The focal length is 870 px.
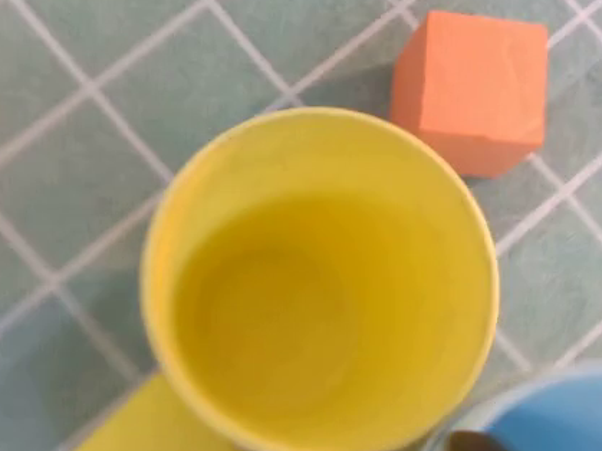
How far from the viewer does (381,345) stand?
0.251m

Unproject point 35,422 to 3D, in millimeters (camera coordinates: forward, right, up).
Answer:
(249, -78, -58)

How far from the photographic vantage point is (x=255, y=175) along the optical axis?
0.726 ft

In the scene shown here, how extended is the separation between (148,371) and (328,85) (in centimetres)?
10.9

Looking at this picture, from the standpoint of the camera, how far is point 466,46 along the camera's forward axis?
0.853ft

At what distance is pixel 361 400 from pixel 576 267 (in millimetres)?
98

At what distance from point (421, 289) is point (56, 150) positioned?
0.120m

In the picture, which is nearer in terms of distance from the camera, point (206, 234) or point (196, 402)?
point (196, 402)

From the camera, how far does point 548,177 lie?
0.296 m

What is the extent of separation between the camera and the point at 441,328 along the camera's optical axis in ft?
0.713

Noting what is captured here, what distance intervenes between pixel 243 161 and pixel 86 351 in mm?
85

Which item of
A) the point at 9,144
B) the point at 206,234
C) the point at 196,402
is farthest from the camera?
the point at 9,144

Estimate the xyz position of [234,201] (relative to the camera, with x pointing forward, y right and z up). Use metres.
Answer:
(0.232, -0.017, 0.006)

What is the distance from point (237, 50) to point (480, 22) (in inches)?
2.97

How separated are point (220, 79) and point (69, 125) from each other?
50 mm

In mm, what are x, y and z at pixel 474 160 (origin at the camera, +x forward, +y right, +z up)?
(274, 53, 20)

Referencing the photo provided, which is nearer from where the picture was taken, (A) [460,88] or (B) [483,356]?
(B) [483,356]

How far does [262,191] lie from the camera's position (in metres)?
0.232

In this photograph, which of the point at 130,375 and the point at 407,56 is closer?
the point at 130,375

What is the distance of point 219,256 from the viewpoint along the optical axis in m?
0.261

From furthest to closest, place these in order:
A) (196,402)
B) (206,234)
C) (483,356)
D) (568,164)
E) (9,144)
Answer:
(568,164), (9,144), (206,234), (483,356), (196,402)

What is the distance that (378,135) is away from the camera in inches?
7.94

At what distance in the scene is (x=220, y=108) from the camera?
280 mm
